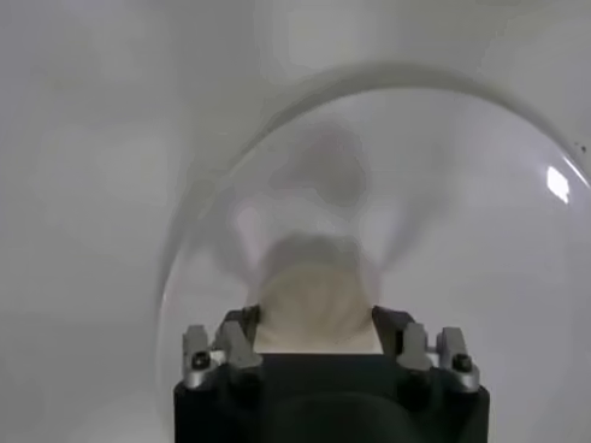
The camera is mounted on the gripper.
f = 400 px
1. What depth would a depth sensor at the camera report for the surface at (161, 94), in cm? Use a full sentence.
From the viewpoint of this photo, the surface at (161, 94) is 24.5 cm away.
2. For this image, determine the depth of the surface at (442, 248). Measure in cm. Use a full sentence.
In camera coordinates, the surface at (442, 248) has a depth of 27.2 cm.
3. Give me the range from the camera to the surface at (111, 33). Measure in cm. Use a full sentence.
The surface at (111, 33) appears at a camera distance of 23.9 cm.
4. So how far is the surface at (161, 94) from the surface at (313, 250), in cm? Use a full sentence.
Measured point to point, the surface at (161, 94) and the surface at (313, 250) are 13.7 cm apart.
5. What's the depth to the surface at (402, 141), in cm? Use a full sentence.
The surface at (402, 141) has a depth from the camera of 25.4 cm.
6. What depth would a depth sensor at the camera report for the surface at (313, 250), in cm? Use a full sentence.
The camera's distance to the surface at (313, 250) comes out to 25.7 cm.
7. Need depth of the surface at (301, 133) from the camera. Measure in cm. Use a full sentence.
The distance between the lens and the surface at (301, 133) is 23.8 cm.
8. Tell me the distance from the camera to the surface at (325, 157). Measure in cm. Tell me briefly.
The depth of the surface at (325, 157) is 24.7 cm.
